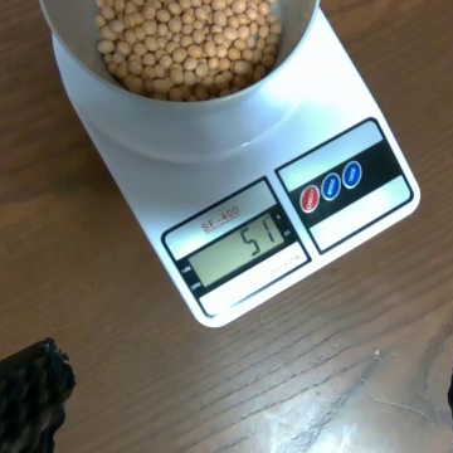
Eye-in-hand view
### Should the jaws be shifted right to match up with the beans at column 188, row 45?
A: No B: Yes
A

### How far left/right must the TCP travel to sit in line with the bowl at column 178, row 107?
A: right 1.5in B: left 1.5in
B

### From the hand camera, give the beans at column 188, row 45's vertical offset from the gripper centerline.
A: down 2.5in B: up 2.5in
B

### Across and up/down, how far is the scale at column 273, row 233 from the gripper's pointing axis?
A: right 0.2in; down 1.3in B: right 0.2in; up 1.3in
A

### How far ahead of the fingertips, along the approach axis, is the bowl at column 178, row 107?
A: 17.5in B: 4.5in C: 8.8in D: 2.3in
B

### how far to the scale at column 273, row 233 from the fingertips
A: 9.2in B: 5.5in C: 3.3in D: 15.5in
B

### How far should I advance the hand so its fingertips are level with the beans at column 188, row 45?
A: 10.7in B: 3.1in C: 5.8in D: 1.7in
C

